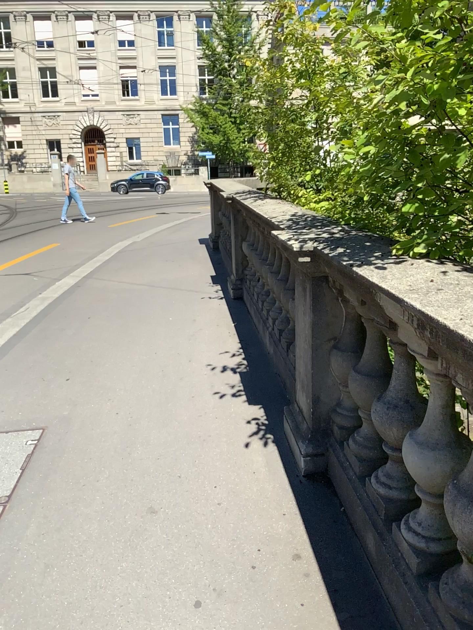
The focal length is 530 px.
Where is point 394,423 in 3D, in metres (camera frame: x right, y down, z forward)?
(0.51, 0.36, 1.71)

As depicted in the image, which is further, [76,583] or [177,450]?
[177,450]

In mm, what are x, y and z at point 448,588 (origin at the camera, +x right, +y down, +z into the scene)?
(555, 724, 1387)

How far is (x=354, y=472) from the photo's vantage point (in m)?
2.04

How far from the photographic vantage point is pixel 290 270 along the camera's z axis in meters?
2.68

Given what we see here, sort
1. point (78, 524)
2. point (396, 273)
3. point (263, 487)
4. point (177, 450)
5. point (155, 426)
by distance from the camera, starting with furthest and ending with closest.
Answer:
point (155, 426)
point (177, 450)
point (263, 487)
point (78, 524)
point (396, 273)

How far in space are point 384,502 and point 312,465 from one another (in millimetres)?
560

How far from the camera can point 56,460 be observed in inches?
103

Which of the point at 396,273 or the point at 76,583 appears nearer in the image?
the point at 396,273

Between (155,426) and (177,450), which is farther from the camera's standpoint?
(155,426)

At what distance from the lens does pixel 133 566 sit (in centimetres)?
189

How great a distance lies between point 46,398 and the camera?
3.33 m

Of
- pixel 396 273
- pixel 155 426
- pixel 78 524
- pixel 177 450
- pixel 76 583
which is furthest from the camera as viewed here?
pixel 155 426

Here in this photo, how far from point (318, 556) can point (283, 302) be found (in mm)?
1718

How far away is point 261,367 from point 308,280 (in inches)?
58.8

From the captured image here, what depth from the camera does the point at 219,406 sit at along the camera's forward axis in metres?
3.13

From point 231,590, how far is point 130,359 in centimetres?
237

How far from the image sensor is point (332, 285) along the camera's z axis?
7.30 ft

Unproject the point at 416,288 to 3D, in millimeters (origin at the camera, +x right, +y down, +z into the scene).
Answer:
(454, -64, 1339)

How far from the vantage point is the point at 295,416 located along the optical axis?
8.59 feet

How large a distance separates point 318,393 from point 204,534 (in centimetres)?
77

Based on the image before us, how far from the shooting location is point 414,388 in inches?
68.1

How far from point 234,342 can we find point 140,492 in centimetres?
207
